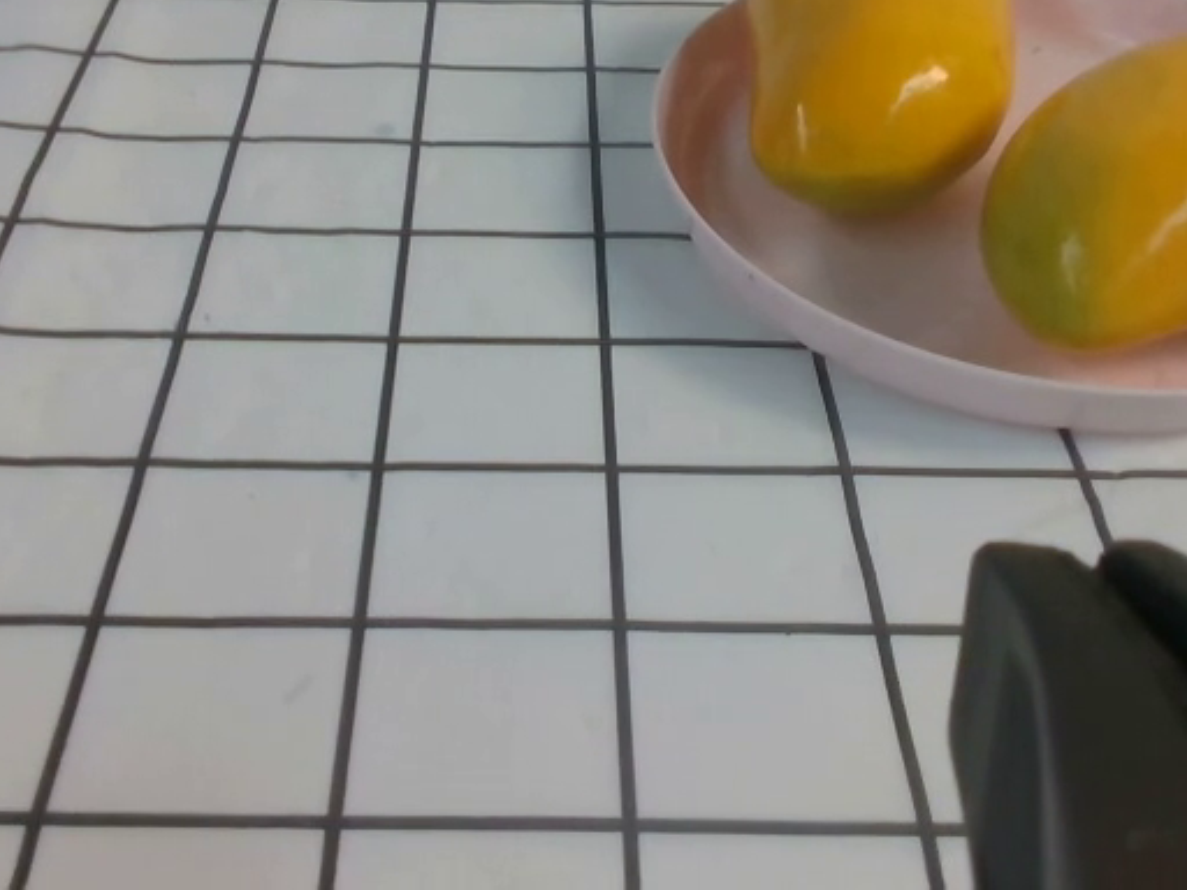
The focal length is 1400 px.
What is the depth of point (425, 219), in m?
0.34
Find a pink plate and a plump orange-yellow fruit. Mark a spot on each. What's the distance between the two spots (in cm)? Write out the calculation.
Pink plate: pixel (896, 300), depth ≈ 31.7 cm
Plump orange-yellow fruit: pixel (879, 3), depth ≈ 30.9 cm
Gap in the image plane ≈ 6.5 cm
Depth gap = 31.7 − 30.9 = 0.8 cm
Straight-line distance = √(gap in the image plane² + depth gap²) = √(6.5² + 0.8²) = 6.5 cm
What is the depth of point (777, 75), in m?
0.32
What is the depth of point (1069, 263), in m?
0.27
